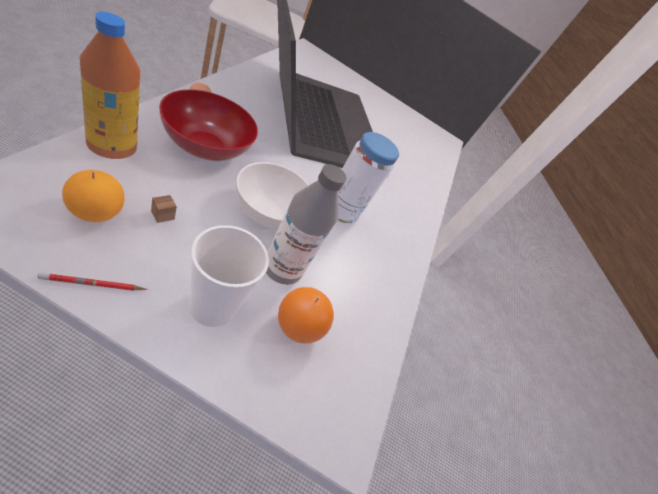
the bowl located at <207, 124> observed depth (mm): 658
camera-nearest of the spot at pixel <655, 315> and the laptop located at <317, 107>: laptop located at <317, 107>
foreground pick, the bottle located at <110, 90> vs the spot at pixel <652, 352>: bottle located at <110, 90>
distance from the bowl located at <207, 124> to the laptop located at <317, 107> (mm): 297
